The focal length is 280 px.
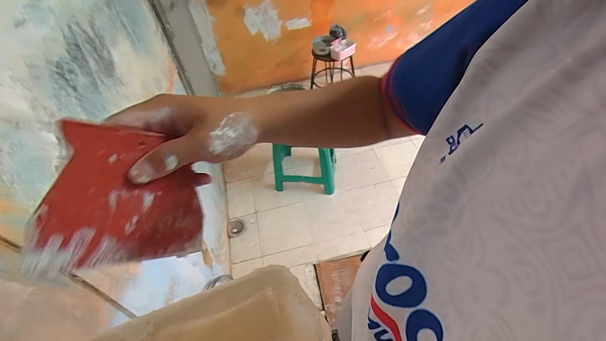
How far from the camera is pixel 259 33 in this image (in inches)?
96.18

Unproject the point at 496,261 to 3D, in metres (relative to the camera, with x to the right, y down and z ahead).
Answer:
(0.135, 0.063, 0.196)

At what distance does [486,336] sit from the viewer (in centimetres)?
19.9

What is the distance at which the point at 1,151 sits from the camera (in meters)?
0.435

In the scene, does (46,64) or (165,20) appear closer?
(46,64)

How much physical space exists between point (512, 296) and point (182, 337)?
287 mm

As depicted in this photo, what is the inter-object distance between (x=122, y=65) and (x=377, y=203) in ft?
4.737

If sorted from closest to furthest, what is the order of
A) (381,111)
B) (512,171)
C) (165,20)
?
(512,171) < (381,111) < (165,20)

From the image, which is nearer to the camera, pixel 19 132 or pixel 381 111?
pixel 381 111

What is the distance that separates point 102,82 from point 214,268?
88.6 centimetres

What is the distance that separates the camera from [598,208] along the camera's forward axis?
5.68 inches

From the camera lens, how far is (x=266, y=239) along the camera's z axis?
168.4 centimetres

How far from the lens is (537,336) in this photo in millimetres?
164

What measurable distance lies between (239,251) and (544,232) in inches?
64.34

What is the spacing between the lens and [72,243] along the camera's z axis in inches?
7.91

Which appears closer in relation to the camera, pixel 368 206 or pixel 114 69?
pixel 114 69

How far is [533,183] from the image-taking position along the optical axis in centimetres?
17.4

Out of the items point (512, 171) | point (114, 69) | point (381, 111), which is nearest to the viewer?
point (512, 171)

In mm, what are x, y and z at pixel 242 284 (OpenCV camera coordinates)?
(-64, 119, 298)

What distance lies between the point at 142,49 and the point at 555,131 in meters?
1.365

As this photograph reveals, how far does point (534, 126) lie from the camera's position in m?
0.182

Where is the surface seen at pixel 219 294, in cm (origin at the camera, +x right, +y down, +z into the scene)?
(-8.5, 12.6, 28.8)

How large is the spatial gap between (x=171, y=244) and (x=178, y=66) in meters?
1.647
